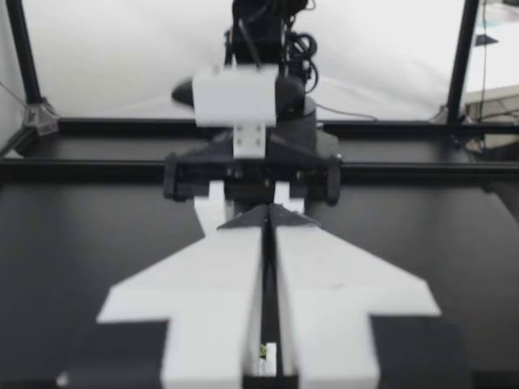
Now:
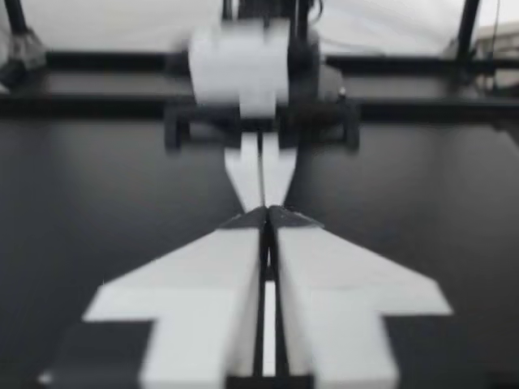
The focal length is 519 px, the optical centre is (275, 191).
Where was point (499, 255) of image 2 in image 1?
[491, 314]
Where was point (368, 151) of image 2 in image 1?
[363, 213]
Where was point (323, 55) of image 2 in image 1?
[319, 121]
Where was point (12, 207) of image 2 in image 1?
[22, 268]
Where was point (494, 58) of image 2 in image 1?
[483, 123]
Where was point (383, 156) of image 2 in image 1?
[378, 218]
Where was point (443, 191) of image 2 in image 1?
[436, 251]
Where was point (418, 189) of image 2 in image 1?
[412, 249]
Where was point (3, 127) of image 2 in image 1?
[15, 192]
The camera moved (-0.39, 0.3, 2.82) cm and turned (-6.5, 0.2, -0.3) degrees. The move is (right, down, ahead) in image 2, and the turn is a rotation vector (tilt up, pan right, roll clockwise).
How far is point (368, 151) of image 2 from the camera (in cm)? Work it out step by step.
Same point in image 1: (363, 213)
Lens distortion: small
With the camera's turn undone = (363, 213) rotated by (6.5, -0.2, 0.3) degrees = (361, 155)
Parallax in x = 361 − 368 = -7 px, too small to triangulate
Depth by eye ≈ 65.2 cm
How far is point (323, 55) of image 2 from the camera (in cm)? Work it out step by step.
Same point in image 1: (319, 121)
Lens distortion: small
With the camera's turn undone = (319, 121) rotated by (6.5, -0.2, 0.3) degrees = (319, 60)
Parallax in y = 60 − 55 = 5 px, too small to triangulate
Depth by eye ≈ 86.9 cm
